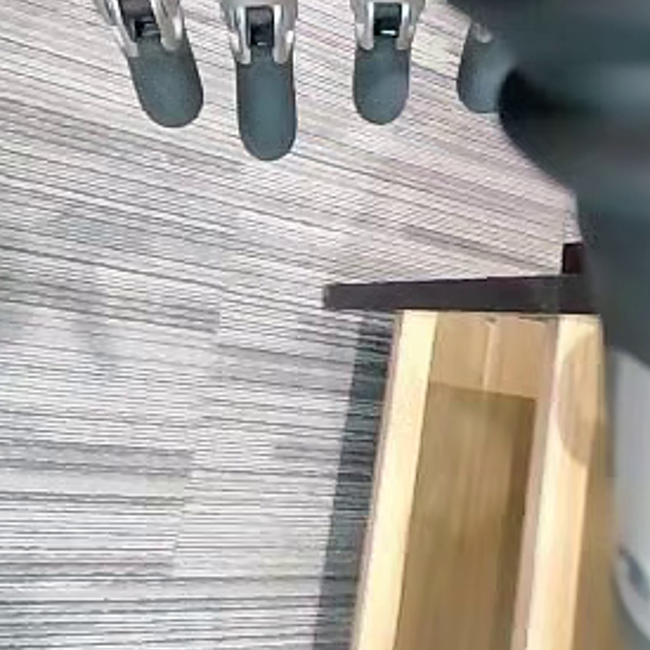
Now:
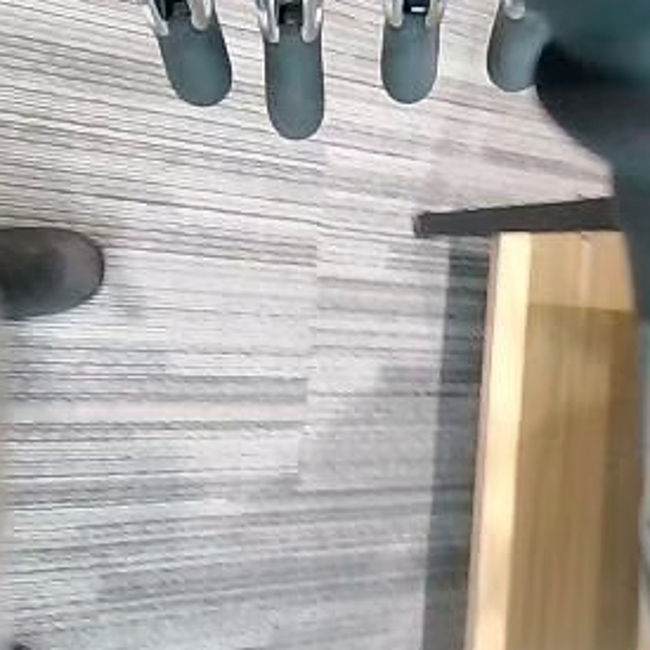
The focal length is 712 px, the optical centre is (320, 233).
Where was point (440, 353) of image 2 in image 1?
[341, 432]
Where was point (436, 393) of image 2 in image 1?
[333, 475]
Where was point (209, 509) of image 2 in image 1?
[66, 592]
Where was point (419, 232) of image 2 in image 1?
[328, 303]
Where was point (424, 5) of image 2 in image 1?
moved
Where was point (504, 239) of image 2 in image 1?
[408, 317]
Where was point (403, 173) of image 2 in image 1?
[316, 243]
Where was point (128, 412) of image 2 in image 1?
out of view
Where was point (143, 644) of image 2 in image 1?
out of view
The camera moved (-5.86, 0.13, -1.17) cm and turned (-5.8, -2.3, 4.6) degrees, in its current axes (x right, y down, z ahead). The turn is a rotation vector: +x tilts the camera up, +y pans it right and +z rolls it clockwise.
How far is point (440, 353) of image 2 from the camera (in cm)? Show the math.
Same point in image 1: (341, 432)
Lens distortion: small
Corrected for the turn = (341, 432) rotated by (5.8, 2.3, -4.6) degrees = (382, 353)
Parallax in x = 382 - 440 = -58 px
Pixels from centre = 382 - 320 = 62 px
Depth = (focal length * move right - pixels from centre * move ahead) / parallax = (712 * (-5.86) - 62 * (-1.17)) / (-58) = (-4172.32 - (-72.54)) / (-58) = -4099.78 / (-58) = 70.7 cm
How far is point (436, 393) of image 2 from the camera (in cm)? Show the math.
Same point in image 1: (333, 475)
Lens distortion: small
Corrected for the turn = (333, 475) rotated by (5.8, 2.3, -4.6) degrees = (377, 395)
Parallax in x = 377 - 436 = -59 px
Pixels from centre = 377 - 320 = 57 px
Depth = (focal length * move right - pixels from centre * move ahead) / parallax = (712 * (-5.86) - 57 * (-1.17)) / (-59) = (-4172.32 - (-66.69)) / (-59) = -4105.63 / (-59) = 69.6 cm
